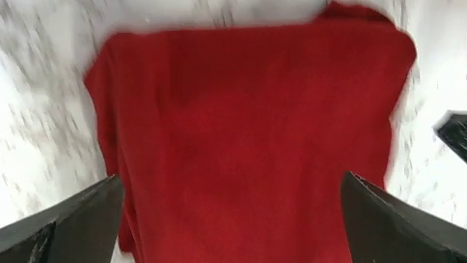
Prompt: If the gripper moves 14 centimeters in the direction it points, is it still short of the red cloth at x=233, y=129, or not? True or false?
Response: false

